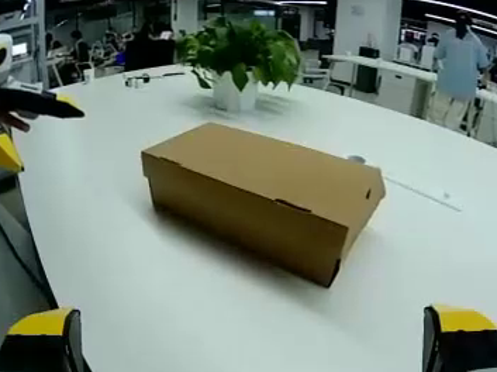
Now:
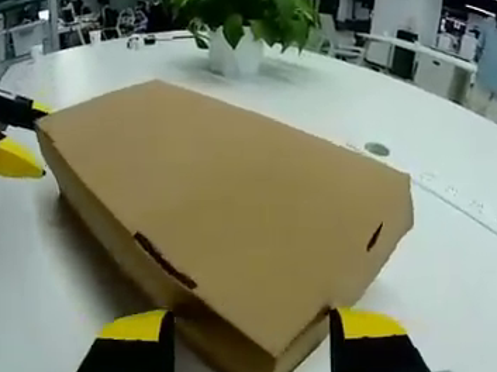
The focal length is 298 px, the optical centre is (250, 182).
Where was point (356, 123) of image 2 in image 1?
[340, 141]
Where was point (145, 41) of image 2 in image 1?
[143, 80]
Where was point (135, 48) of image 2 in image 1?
[135, 86]
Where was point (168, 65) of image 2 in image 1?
[179, 104]
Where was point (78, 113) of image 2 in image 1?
[172, 145]
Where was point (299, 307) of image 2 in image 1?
[347, 212]
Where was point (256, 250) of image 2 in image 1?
[325, 197]
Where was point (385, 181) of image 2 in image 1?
[365, 172]
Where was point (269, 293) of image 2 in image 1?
[336, 209]
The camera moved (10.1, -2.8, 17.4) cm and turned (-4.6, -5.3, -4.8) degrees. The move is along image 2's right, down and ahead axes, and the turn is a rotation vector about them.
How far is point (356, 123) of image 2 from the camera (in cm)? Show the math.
Match in image 1: (340, 141)
Lens distortion: too large to triangulate
Depth by eye: about 49.5 cm
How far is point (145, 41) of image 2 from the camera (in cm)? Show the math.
Match in image 1: (143, 80)
Lens distortion: too large to triangulate
Depth by eye: about 114.7 cm
